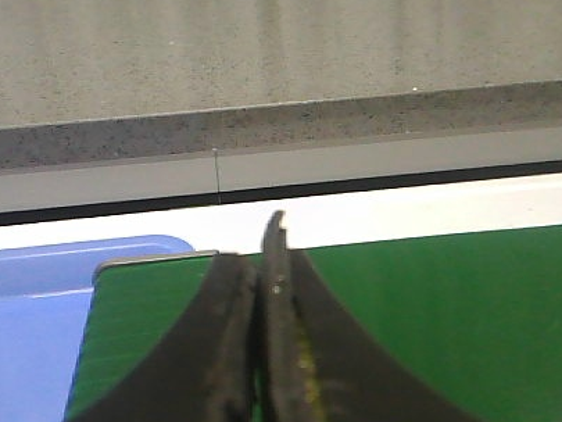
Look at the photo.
From where this photo was taken, how far away is the surface at (20, 185) (inches)? Format: JSON
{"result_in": 23.1}
From where this photo was taken, how far away is the surface at (404, 226) (inches)? Format: JSON
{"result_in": 22.8}
From where this photo was taken, how far away is the surface at (355, 238) (inches)? Format: JSON
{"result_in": 22.4}
From where this photo was taken, how far away is the surface at (239, 392) (inches)? Format: JSON
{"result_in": 3.4}
From where this photo was taken, how far away is the surface at (498, 226) (inches)? Format: JSON
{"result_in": 22.6}
From where this photo was taken, how far away is the surface at (397, 186) (inches)? Format: JSON
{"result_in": 24.9}
Camera distance of the surface at (225, 214) (inches)? Format: JSON
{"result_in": 23.9}
